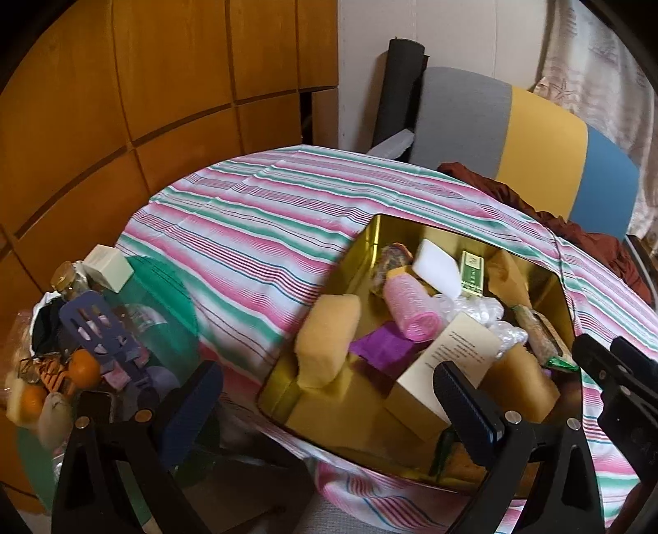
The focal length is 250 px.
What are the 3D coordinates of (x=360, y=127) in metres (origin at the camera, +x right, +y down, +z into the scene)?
(0.191, -0.909, 1.225)

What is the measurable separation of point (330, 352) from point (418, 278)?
125 mm

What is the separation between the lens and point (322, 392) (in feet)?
0.693

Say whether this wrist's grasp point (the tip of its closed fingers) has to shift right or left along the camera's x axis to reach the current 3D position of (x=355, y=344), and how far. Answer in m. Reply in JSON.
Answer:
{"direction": "right", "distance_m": 0.025}

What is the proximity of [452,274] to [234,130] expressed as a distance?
815 millimetres

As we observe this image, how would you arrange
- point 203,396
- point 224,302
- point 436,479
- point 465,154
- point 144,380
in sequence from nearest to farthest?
point 203,396
point 436,479
point 144,380
point 224,302
point 465,154

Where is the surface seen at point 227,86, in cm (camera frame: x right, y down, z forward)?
(-31.7, -64.0, 56.4)

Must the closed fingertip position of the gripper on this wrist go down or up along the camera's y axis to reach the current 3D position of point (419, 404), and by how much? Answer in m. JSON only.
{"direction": "down", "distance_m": 0.044}

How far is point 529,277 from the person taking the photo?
0.864 feet

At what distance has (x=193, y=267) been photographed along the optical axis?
1.061ft

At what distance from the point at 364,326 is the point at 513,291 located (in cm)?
17.9

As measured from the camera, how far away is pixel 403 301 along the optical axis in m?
0.206

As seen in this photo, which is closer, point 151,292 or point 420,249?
point 420,249

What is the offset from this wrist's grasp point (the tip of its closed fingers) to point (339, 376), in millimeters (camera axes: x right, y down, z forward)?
(12, 46, 91)

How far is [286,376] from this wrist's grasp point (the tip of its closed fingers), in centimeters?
8.2

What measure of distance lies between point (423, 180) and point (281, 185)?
0.307 meters

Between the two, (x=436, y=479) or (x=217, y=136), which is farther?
(x=217, y=136)

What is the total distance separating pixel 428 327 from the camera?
0.192 meters

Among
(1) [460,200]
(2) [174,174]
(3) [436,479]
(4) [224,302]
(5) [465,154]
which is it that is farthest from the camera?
(5) [465,154]

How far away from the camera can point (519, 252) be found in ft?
1.082

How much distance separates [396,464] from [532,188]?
1.078 m

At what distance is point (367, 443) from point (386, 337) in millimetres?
93

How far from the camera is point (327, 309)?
0.666ft

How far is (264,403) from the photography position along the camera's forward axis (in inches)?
6.60

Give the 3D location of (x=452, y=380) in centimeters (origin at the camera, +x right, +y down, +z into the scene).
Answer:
(5.1, 3.8, 8.8)

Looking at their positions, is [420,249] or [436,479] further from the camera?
[420,249]

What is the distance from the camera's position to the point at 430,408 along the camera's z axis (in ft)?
0.464
